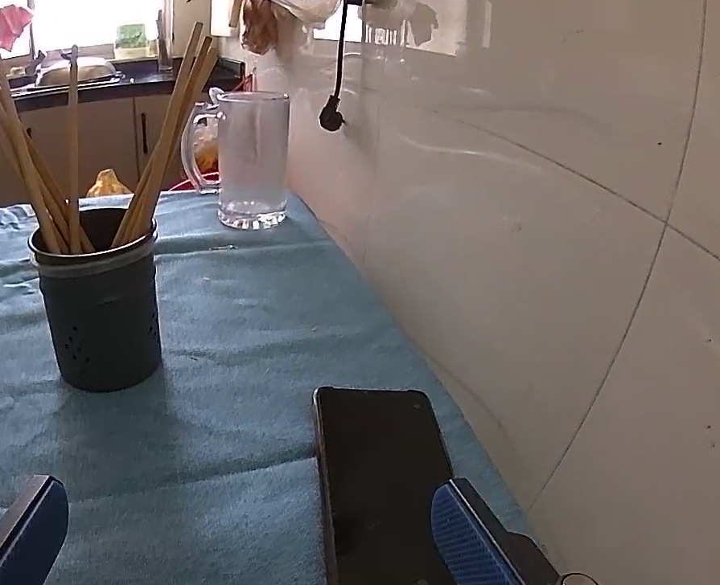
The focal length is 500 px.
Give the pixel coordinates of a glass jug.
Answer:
(251, 158)

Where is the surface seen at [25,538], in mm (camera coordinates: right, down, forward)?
(-61, 46, 68)

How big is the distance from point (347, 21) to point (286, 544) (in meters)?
0.723

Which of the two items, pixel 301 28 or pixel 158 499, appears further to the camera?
pixel 301 28

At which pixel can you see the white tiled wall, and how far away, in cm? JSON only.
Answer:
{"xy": [621, 190], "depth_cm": 31.8}

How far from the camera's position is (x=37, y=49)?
1.474m

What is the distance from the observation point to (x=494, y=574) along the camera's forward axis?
0.261ft

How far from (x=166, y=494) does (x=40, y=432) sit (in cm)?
9.4

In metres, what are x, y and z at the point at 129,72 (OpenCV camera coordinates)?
(-0.830, -0.878, 1.620)

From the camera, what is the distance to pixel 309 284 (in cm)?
44.4

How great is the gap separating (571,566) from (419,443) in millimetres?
227

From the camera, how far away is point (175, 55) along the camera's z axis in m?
1.723

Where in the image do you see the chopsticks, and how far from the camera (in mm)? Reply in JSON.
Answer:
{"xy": [34, 166], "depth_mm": 252}

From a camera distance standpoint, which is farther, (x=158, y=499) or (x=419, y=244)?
(x=419, y=244)

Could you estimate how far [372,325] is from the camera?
1.310 feet

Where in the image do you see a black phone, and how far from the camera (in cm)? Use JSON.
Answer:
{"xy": [384, 505], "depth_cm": 23.4}

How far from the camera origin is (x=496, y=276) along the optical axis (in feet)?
1.528

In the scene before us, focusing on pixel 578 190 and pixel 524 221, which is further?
pixel 524 221

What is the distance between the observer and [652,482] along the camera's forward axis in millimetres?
291

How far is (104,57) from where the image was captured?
1.676 meters

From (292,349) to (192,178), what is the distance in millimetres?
302
